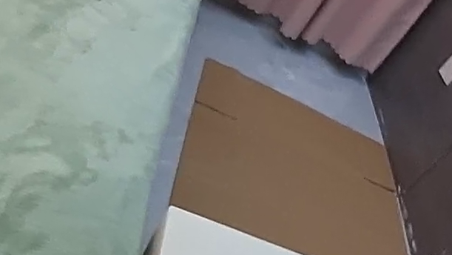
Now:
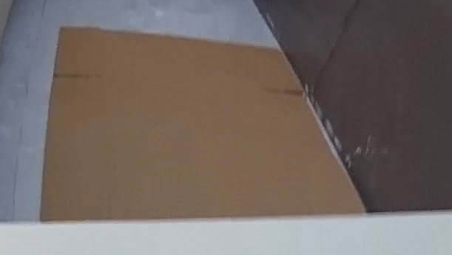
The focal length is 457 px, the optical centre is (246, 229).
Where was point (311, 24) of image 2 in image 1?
[420, 134]
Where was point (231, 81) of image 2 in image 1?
[340, 162]
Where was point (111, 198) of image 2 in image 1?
hidden
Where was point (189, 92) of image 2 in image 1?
[305, 160]
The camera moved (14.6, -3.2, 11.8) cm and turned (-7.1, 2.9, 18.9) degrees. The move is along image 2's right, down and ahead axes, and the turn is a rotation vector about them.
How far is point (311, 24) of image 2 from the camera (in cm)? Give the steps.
Match in image 1: (420, 134)
Lens distortion: too large to triangulate
Depth by eye ≈ 118.4 cm
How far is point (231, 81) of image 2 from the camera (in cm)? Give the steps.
Match in image 1: (340, 162)
Lens distortion: too large to triangulate
Depth by eye ≈ 115.6 cm
